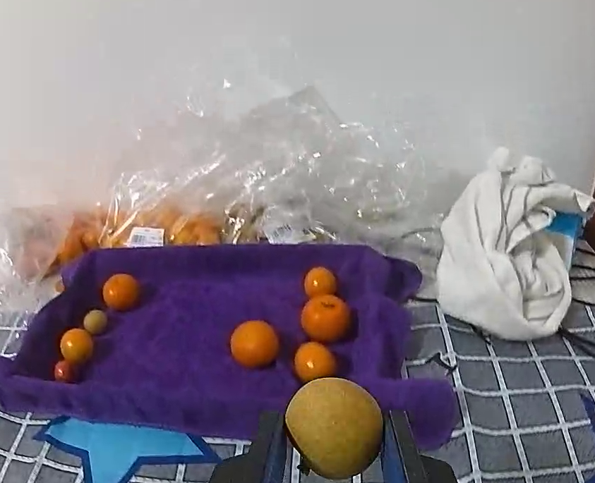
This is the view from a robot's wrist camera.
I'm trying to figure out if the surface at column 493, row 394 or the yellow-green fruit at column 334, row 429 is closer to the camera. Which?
yellow-green fruit at column 334, row 429
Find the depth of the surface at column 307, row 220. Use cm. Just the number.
48.5
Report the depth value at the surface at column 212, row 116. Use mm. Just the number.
534
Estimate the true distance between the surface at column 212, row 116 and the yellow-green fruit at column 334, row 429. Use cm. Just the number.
49.4
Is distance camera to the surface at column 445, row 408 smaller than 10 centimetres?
nope
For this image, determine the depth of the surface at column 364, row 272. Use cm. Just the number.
42.1
